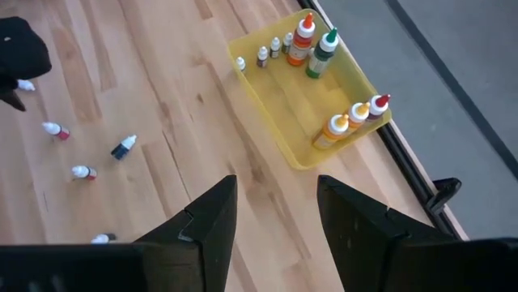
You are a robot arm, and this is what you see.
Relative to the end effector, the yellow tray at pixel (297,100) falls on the right.
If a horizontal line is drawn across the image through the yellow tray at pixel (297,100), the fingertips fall below it.
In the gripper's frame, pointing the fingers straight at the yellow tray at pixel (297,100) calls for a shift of 2.6 inches to the right and 1.7 inches down.
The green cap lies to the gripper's right.
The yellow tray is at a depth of 19.8 inches.
